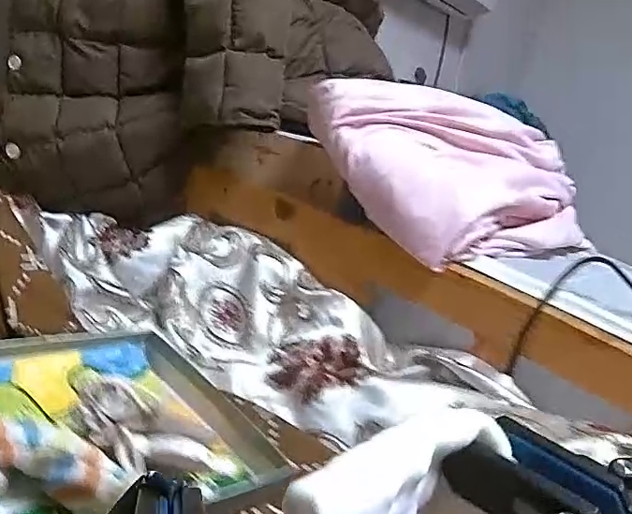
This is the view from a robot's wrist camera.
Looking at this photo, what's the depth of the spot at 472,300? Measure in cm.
approximately 73.4 cm
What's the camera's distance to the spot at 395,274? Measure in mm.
approximately 787 mm
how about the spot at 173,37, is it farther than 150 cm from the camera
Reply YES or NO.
NO
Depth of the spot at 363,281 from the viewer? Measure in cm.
approximately 81.0 cm
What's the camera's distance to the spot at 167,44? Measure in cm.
approximately 95.7 cm
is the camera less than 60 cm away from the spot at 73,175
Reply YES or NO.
NO
